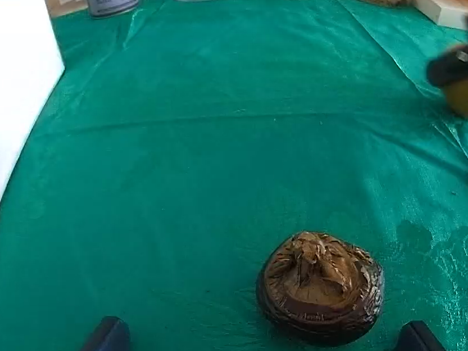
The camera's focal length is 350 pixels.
which way does the dark wrinkled fruit at column 320, row 288 move in the image to get to the box at column 449, row 7, up or down?
Up.
Toward which side of the frame must the dark wrinkled fruit at column 320, row 288 be moved to get to the box at column 449, row 7? Say left or right.
Right.
From the camera's point of view, does the box at column 449, row 7 need to move closer or farther to get to the dark wrinkled fruit at column 320, row 288?
Closer.
is the dark wrinkled fruit at column 320, row 288 less than 20 millimetres across
True or false?
False.
